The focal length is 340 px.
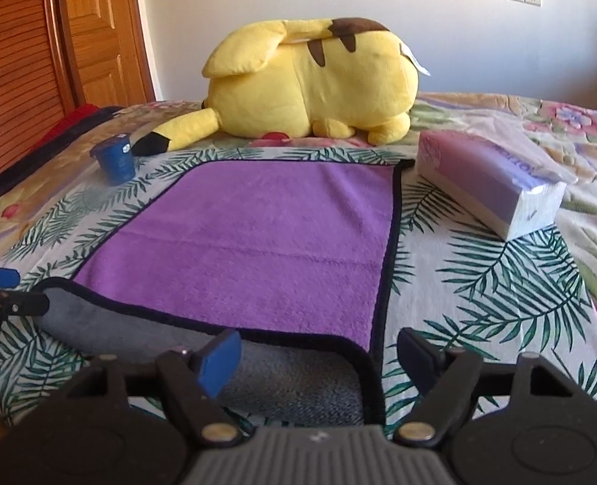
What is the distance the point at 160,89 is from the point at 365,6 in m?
1.243

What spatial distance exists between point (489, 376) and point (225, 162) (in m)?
0.439

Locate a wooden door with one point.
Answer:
(24, 49)

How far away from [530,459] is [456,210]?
31.0cm

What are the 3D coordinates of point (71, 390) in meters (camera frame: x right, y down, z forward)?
(-0.060, 0.037, 0.066)

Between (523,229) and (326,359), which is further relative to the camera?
(523,229)

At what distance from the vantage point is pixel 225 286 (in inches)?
9.90

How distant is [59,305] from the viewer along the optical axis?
0.225 metres

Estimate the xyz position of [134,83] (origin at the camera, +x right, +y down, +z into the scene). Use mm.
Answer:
(-920, -888, 1557)

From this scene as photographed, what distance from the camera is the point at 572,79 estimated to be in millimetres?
1019

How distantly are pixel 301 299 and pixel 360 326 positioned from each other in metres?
0.047

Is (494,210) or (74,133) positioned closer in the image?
(494,210)

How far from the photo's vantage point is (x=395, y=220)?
30.1 centimetres

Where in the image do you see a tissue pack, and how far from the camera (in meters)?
[491, 185], 0.265 meters

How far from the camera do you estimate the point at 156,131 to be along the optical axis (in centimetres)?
54.1

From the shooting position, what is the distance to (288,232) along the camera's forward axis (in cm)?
30.0

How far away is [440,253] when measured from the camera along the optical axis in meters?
0.263

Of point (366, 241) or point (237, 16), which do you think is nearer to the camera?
point (366, 241)

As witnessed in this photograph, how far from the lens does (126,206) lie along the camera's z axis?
1.307 feet
